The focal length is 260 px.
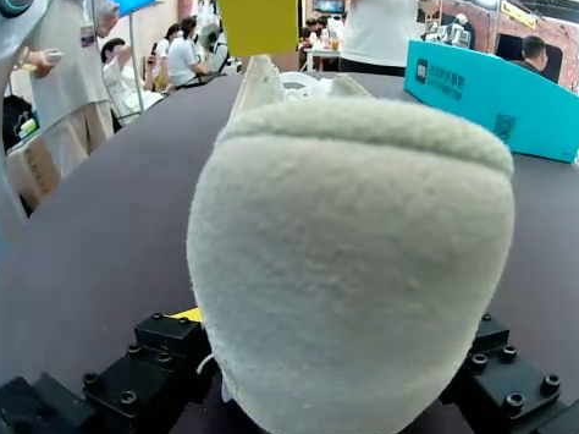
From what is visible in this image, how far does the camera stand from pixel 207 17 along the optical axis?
3.18m

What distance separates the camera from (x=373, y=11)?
0.77 meters

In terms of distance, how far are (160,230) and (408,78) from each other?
2.023 ft

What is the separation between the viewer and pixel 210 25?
8.867 ft

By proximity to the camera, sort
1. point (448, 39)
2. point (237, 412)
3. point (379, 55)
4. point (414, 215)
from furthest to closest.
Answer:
1. point (448, 39)
2. point (379, 55)
3. point (237, 412)
4. point (414, 215)

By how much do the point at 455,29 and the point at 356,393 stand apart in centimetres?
510.5

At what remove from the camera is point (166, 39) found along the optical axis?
2325 mm

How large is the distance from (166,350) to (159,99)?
6.134ft

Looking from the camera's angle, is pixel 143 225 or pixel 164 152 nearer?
pixel 143 225

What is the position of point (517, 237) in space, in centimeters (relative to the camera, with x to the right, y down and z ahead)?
(19.5, 2.0, 15.7)

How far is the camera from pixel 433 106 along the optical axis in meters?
0.41

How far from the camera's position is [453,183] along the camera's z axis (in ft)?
0.11

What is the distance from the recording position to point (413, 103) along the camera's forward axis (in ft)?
1.50

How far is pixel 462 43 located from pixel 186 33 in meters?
4.41

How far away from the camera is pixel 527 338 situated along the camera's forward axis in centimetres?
9.3

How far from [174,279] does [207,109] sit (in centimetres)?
39.8

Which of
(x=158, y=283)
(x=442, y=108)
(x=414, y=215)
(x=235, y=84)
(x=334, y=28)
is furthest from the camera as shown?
(x=334, y=28)

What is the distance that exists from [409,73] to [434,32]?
15.898 feet

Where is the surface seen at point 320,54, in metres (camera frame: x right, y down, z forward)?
(0.256, -1.568, 2.115)

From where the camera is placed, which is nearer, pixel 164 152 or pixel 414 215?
pixel 414 215

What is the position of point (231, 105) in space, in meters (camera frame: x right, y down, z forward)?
(-0.118, -0.213, 0.459)

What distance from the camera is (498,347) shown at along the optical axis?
55 millimetres

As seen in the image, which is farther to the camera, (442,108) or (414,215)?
(442,108)
